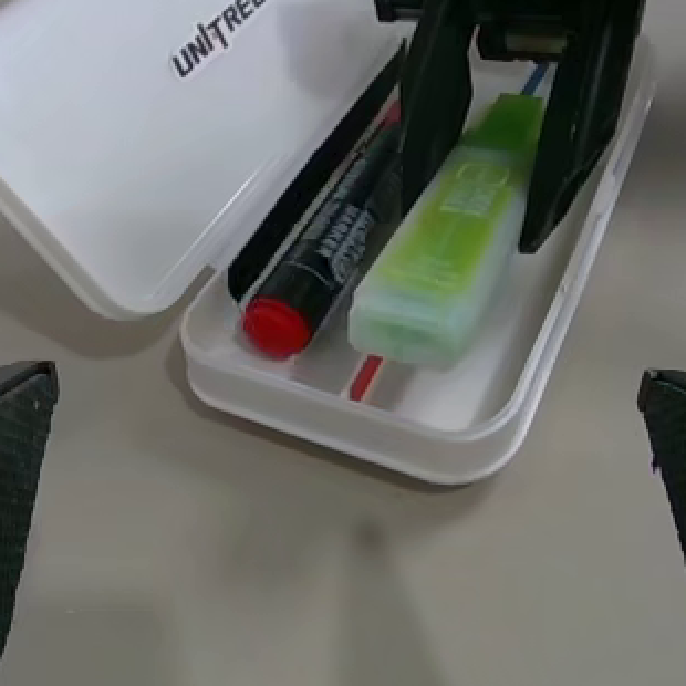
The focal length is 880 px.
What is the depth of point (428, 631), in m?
0.19
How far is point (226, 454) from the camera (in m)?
0.22
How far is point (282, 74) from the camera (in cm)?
26.0
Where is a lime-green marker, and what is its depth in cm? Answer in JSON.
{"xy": [423, 297], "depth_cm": 19.5}
